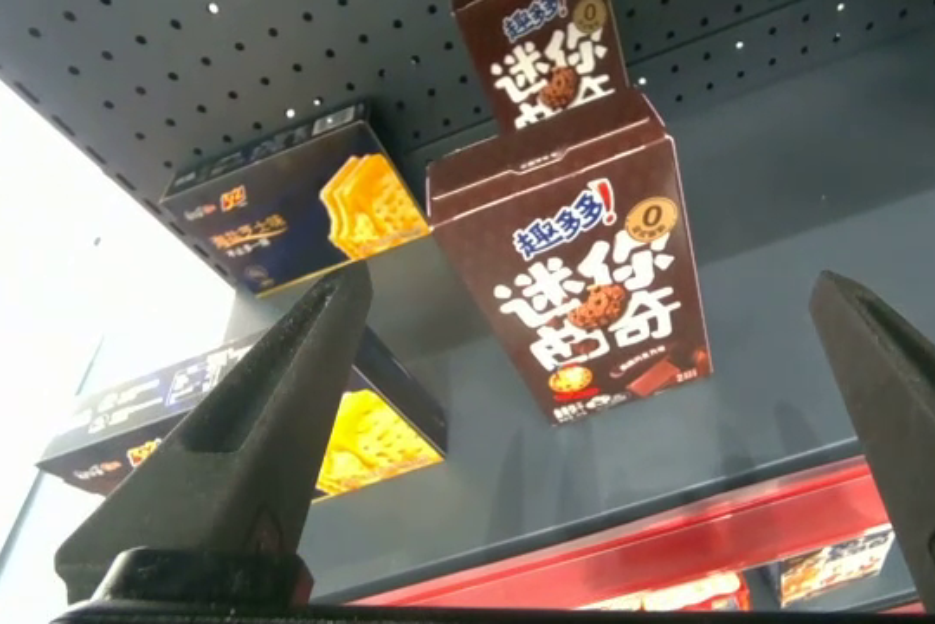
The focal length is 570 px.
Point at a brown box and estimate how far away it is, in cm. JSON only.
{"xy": [558, 217], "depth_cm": 20.5}
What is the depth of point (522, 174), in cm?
20.2
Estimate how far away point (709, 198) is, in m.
0.392
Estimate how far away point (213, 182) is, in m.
0.397
